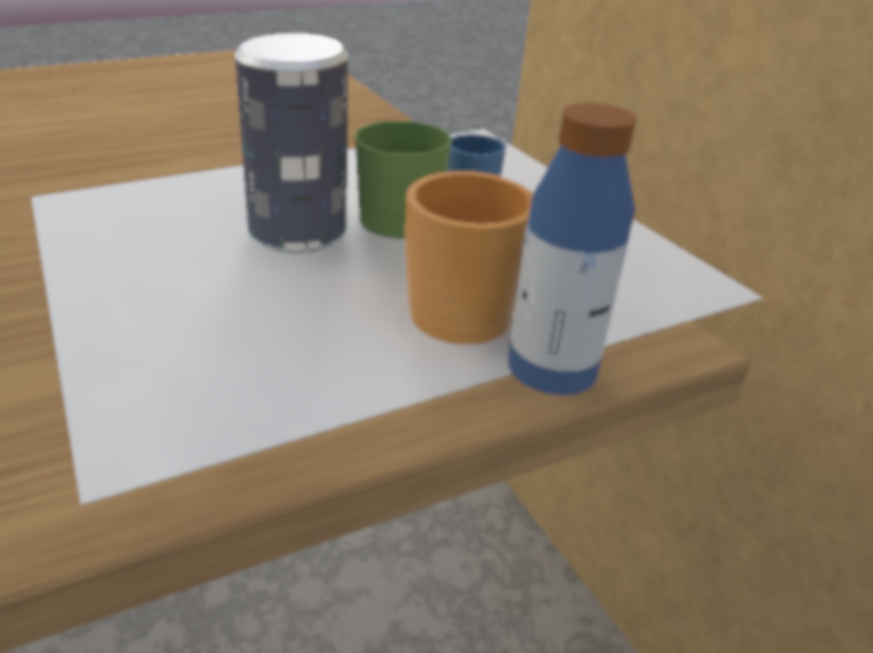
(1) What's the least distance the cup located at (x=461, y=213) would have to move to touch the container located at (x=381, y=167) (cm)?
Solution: 5.4 cm
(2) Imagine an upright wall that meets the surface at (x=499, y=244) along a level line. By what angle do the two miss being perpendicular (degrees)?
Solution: 89 degrees
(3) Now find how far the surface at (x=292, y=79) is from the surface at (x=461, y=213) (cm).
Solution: 11.9 cm
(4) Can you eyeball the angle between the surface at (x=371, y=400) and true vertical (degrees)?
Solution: 90 degrees
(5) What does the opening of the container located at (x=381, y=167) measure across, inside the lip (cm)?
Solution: 6.0 cm
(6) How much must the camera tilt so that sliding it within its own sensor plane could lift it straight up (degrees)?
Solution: 35 degrees
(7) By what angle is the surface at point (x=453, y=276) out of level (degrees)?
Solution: 87 degrees
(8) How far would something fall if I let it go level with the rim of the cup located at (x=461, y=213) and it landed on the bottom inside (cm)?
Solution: 6.8 cm
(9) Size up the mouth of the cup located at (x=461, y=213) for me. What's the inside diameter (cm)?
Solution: 5.8 cm
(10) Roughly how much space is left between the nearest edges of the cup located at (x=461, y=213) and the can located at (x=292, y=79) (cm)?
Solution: 7.1 cm
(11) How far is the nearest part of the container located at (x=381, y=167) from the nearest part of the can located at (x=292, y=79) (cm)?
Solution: 0.7 cm
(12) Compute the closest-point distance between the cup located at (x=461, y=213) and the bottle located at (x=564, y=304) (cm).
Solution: 0.6 cm
